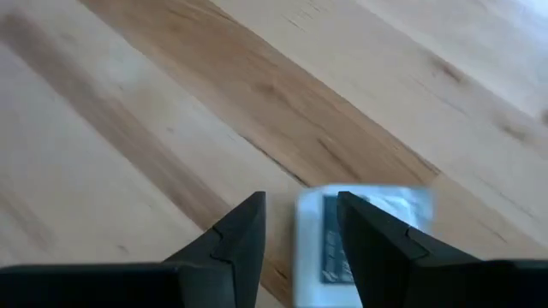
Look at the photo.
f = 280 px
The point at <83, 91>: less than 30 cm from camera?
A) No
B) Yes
B) Yes
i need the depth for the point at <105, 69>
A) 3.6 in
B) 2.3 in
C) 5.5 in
C) 5.5 in
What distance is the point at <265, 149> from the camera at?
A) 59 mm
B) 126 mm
B) 126 mm
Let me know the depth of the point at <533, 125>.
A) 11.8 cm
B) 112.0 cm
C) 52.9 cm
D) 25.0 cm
A) 11.8 cm
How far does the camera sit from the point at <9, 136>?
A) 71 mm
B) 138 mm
B) 138 mm
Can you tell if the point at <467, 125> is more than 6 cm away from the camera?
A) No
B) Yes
B) Yes
